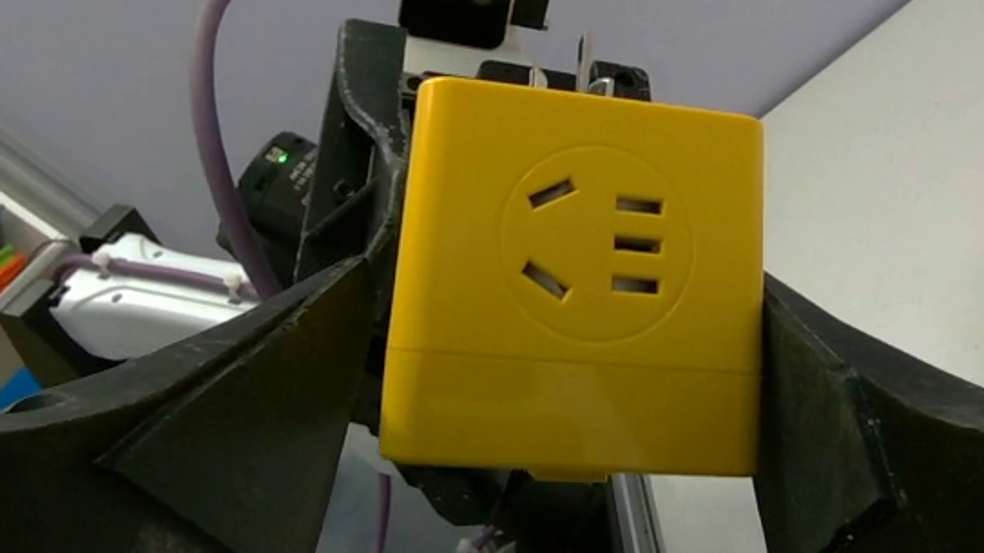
Input: Lateral shift needed to align the end effector with the yellow plug at (580, 283)?
Output: Right: 7mm.
